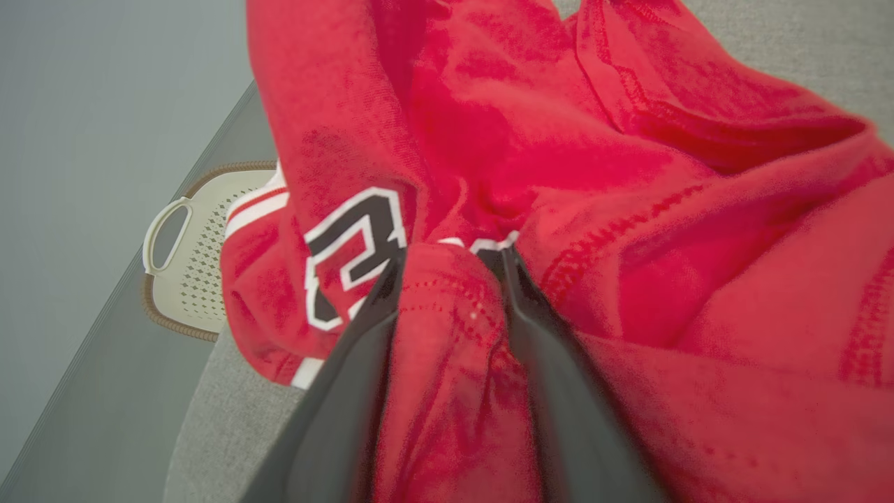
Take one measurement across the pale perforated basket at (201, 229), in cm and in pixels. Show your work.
True size ≈ 23.6 cm
Edges: (169, 328), (222, 166)
Size in pixels = √((222 - 169)² + (328 - 166)²) = 170 px
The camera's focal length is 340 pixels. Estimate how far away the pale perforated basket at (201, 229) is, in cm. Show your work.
Depth = focal length · true size / size in pixels = 340 · 23.6 / 170 = 47.2 cm
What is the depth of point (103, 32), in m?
0.438
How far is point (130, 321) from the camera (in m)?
0.555
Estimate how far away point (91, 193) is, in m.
0.474
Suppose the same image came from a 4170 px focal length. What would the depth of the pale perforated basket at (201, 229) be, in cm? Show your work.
Depth = focal length · true size / size in pixels = 4170 · 23.6 / 170 = 578.9 cm
